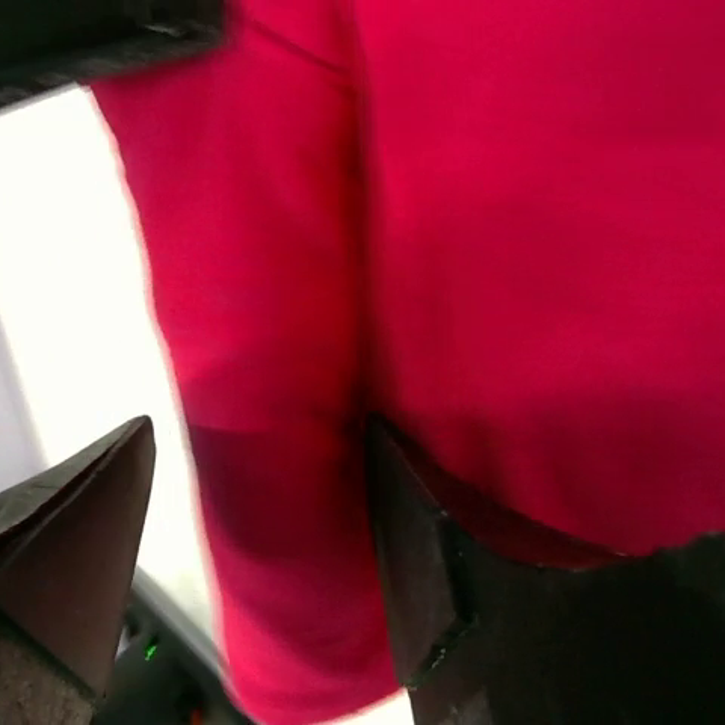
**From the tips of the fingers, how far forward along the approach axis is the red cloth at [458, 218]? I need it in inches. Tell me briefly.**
Approx. 0.3 in.

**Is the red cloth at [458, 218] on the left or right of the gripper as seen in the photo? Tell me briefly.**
My answer: right.

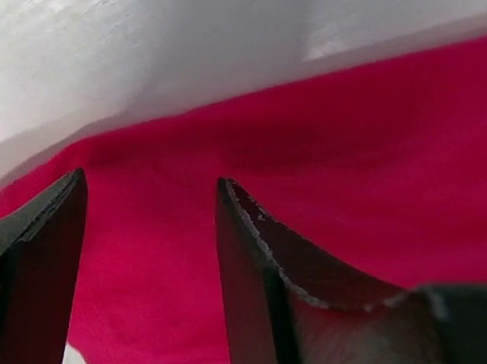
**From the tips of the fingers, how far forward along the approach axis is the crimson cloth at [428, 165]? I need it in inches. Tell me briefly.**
Approx. 0.3 in.

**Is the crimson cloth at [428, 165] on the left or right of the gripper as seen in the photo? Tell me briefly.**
My answer: right.

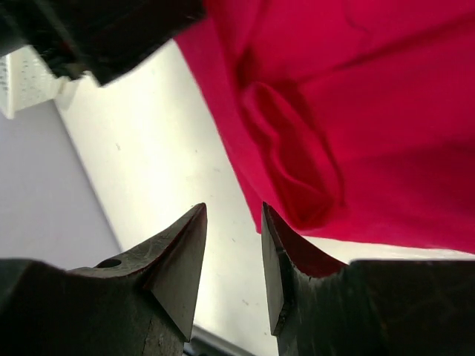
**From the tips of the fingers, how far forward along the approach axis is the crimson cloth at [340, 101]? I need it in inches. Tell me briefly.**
Approx. 2.1 in.

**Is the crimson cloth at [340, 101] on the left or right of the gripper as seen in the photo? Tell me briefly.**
My answer: right.

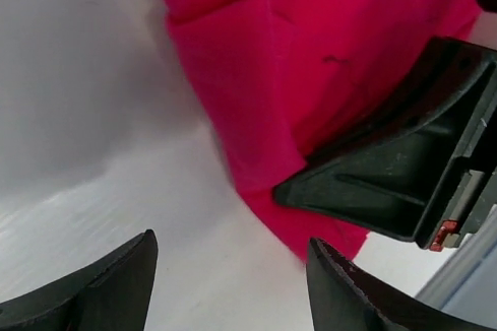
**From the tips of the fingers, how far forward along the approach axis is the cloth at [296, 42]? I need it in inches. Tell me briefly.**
Approx. 4.1 in.

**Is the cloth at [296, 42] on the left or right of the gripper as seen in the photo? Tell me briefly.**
My answer: right.

